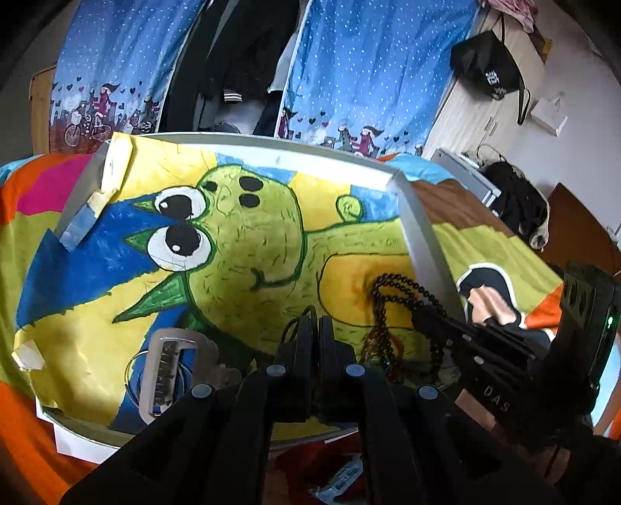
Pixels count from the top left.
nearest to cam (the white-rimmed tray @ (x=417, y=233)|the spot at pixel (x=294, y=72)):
the white-rimmed tray @ (x=417, y=233)
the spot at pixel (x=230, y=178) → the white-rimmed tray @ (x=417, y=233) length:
21.1cm
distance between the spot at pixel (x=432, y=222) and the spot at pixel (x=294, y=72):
68.3cm
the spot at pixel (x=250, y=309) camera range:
16.6cm
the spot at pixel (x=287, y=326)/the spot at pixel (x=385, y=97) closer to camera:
the spot at pixel (x=287, y=326)
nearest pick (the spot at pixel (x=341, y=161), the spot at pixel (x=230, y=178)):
the spot at pixel (x=230, y=178)
